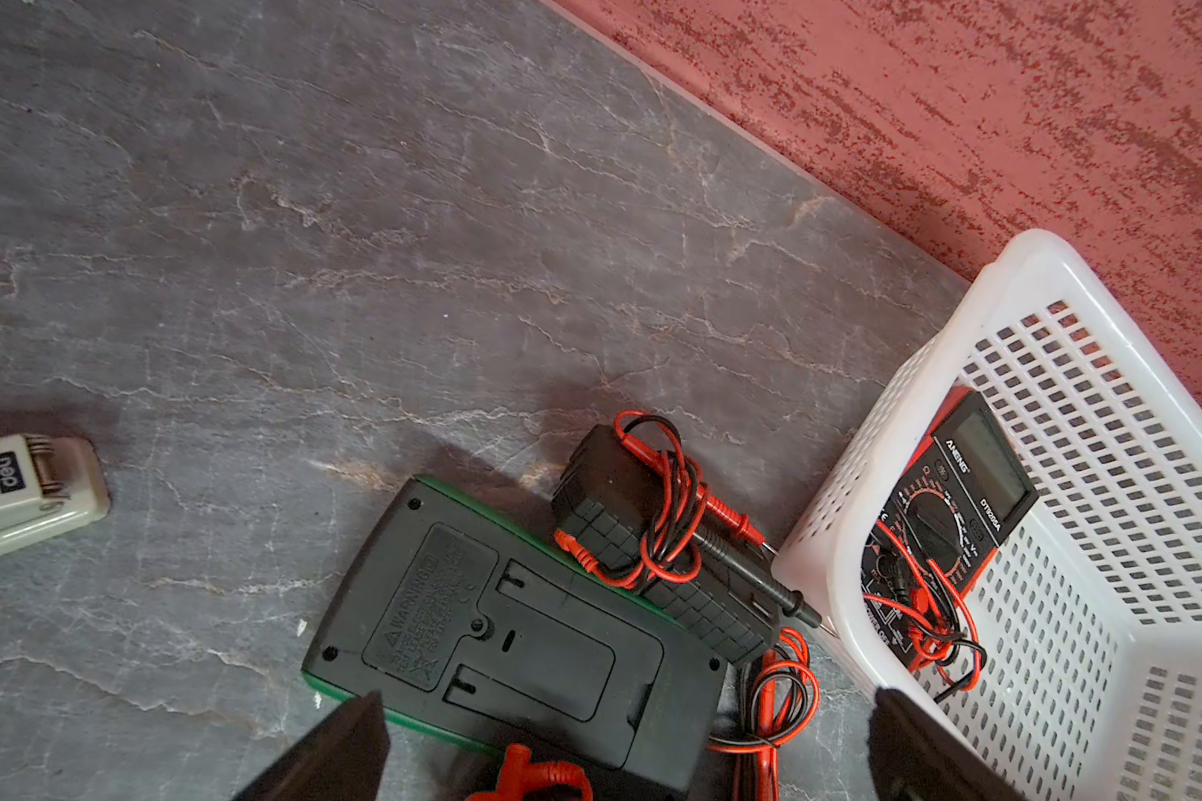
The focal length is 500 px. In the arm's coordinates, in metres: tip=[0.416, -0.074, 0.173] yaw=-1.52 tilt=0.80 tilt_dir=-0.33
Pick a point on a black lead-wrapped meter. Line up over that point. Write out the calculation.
Black lead-wrapped meter: at (649, 532)
Spot straight below the gripper: (517, 639)
Gap right in the picture ≈ 0.046 m
Gap up in the picture ≈ 0.041 m
Picture right, in the arm's axes = (cos(yaw), sin(yaw)) = (cos(-1.52), sin(-1.52)) = (0.051, -0.999)
Picture up, in the arm's axes = (-sin(yaw), cos(yaw)) = (0.999, 0.051)
Move = gap right × picture right + gap up × picture up = 0.046 × (0.051, -0.999) + 0.041 × (0.999, 0.051) = (0.043, -0.044) m
New position = tip + move = (0.416, -0.074) + (0.043, -0.044) = (0.459, -0.118) m
Distance to move = √(0.043² + (-0.044)²) = 0.062 m
Lined up to begin with (within 0.02 m)? 0.062 ≥ 0.02, so no
